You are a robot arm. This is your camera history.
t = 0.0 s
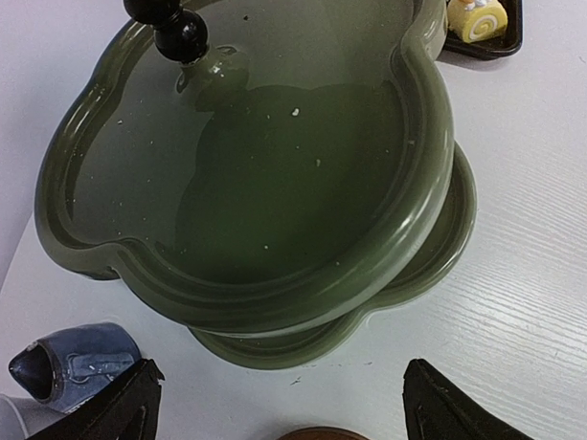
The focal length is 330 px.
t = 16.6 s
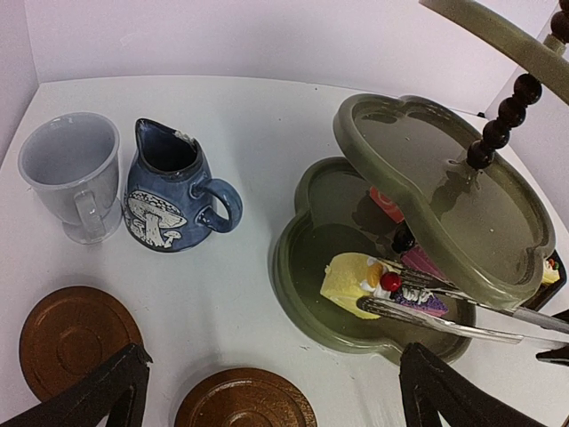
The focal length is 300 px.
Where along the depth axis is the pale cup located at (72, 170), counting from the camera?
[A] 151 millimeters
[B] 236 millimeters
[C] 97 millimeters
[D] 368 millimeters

B

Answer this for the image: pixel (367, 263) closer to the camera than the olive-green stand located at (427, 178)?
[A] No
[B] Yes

A

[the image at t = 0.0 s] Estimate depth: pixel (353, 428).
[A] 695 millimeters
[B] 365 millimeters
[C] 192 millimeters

C

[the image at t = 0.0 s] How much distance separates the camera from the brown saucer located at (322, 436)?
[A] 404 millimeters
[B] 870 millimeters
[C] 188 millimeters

C

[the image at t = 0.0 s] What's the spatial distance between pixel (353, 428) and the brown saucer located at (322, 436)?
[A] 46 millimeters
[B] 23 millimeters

B

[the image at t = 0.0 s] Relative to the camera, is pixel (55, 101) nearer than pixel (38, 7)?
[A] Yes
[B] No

B

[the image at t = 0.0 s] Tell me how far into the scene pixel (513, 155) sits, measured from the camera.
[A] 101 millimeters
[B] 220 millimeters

B

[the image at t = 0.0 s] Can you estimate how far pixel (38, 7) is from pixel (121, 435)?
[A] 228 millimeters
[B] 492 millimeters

B

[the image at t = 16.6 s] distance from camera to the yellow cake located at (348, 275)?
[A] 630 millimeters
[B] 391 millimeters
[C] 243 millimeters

C

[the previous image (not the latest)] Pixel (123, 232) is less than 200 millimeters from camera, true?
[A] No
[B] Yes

B

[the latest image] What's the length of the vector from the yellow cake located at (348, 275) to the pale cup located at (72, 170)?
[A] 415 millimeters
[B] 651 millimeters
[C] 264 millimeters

C

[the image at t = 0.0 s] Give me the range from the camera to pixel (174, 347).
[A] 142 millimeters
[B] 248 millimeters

B

